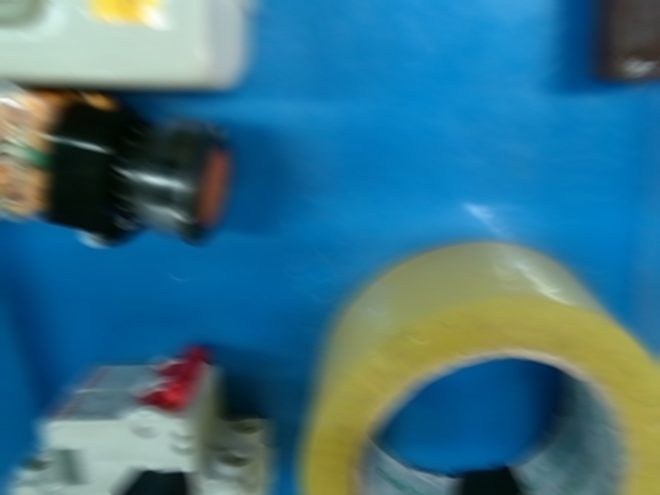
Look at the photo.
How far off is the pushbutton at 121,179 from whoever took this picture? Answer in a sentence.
I'd estimate 16.0 cm.
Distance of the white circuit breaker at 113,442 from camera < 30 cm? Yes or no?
yes
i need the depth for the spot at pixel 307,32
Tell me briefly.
About 17.4 cm.
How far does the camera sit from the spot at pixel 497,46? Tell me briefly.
17.2 cm from the camera.
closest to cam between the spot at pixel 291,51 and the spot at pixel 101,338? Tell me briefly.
Closer: the spot at pixel 291,51
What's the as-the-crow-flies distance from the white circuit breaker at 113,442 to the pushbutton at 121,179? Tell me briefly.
Roughly 7.9 cm.
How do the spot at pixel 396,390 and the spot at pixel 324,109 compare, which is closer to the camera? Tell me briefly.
The spot at pixel 396,390, I think.
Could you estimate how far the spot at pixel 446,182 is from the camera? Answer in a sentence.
The spot at pixel 446,182 sits about 18.6 cm away.
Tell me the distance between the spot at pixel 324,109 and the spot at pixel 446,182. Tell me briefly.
4.4 cm
